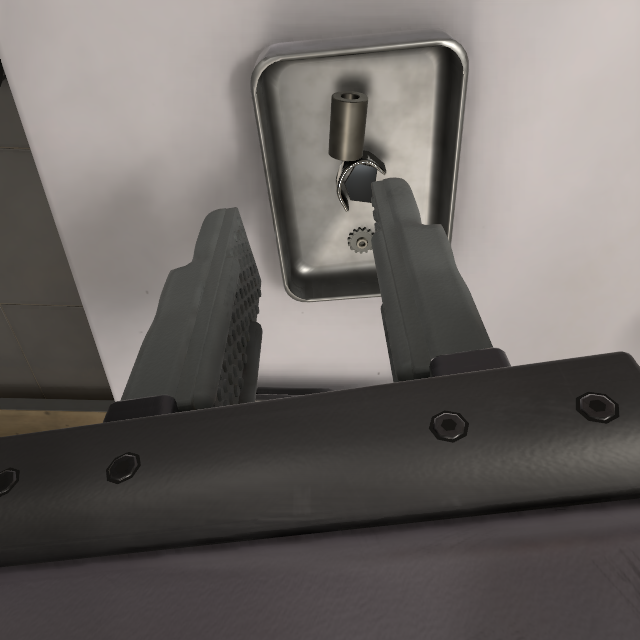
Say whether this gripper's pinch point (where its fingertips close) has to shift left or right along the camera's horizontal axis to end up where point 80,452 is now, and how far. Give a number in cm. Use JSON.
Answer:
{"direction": "left", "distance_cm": 3.2}

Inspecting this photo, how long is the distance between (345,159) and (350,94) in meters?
0.03

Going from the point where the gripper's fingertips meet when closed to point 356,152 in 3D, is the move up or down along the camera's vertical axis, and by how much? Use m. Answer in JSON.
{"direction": "up", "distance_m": 0.047}

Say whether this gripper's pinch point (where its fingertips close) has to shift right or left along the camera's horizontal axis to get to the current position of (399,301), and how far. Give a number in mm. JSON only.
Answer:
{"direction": "right", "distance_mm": 18}

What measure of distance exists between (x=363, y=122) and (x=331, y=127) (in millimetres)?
14

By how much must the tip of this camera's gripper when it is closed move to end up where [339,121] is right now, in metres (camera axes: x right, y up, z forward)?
(0.011, 0.058, 0.056)

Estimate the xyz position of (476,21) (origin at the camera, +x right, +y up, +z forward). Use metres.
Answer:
(0.064, 0.121, 0.200)

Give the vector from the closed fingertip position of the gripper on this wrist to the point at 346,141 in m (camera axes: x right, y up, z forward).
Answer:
(0.014, 0.051, 0.061)

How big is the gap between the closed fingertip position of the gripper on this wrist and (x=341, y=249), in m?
0.12

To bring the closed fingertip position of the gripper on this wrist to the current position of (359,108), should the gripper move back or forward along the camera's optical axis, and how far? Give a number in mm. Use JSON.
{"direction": "forward", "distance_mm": 53}

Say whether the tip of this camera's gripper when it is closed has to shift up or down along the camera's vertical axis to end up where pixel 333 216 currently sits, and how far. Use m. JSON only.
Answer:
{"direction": "up", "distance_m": 0.027}

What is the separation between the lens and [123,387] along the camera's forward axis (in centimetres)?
34.0

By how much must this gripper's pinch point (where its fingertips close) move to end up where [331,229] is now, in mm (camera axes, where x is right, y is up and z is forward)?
(8, 21, 107)

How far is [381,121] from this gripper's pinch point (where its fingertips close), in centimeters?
10.0

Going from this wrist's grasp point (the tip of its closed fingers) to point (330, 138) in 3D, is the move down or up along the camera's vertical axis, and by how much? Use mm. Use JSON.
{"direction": "up", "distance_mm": 54}

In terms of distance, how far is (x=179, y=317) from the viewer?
0.347 ft

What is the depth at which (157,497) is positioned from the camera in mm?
61

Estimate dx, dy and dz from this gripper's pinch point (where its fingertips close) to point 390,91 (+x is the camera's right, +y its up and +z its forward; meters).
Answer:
(0.033, 0.073, 0.063)

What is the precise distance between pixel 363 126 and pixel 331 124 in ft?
0.04

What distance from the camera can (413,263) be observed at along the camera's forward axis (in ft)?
0.34
